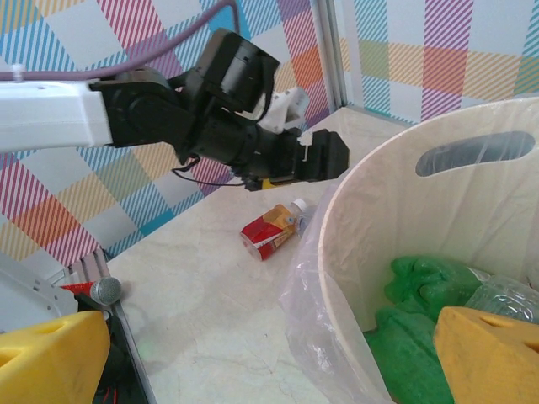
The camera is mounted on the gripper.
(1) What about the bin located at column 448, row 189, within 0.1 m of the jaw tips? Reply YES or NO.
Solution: NO
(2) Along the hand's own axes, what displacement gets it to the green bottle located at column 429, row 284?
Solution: Right by 0.141 m, down by 0.117 m and forward by 0.158 m
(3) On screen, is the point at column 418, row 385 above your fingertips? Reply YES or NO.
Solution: NO
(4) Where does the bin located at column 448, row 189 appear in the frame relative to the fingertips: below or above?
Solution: Above
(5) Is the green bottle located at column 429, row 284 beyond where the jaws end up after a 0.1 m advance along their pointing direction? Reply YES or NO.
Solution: YES
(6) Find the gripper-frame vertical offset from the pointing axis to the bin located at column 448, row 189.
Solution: Down by 0.046 m
